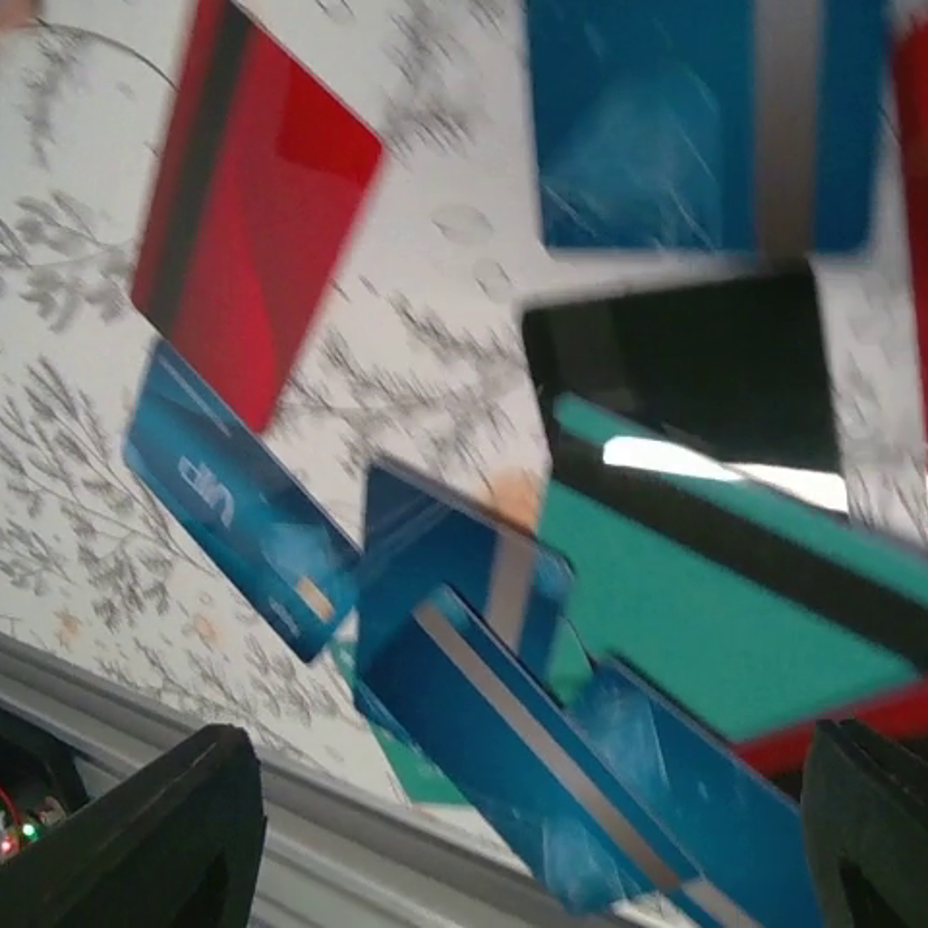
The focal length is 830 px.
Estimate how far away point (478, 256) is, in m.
0.150
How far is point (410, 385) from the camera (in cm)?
17.2
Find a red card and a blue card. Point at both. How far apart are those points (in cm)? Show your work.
Red card: pixel (267, 169), depth ≈ 16.9 cm
Blue card: pixel (246, 511), depth ≈ 22.2 cm
Difference in the image plane ≈ 7.6 cm
Depth difference = 22.2 - 16.9 = 5.3 cm
Straight-line distance = √(difference in the image plane² + depth difference²) = √(7.6² + 5.3²) = 9.3 cm
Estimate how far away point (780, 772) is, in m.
0.157
